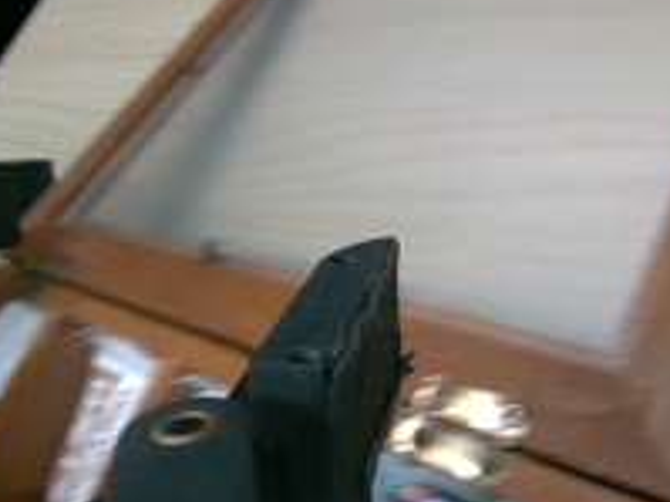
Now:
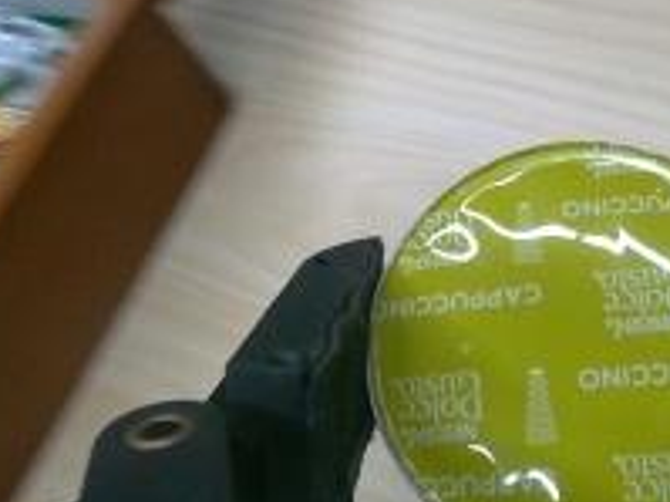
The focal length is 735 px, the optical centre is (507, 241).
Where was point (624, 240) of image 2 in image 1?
out of view
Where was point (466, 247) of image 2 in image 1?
out of view
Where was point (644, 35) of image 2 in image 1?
out of view
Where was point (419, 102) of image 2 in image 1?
out of view
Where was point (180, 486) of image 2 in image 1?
on the gripper
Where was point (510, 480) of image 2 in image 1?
out of view
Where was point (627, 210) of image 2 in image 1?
out of view
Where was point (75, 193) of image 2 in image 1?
out of view
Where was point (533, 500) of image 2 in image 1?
out of view
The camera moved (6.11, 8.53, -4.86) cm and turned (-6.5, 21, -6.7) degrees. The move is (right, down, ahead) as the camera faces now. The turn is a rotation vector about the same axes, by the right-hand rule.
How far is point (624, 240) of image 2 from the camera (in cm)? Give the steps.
Same point in image 1: out of view, so can't triangulate
Depth by eye ≈ 7.9 cm
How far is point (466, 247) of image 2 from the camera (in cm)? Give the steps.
Same point in image 1: out of view, so can't triangulate
Depth by eye ≈ 8.2 cm
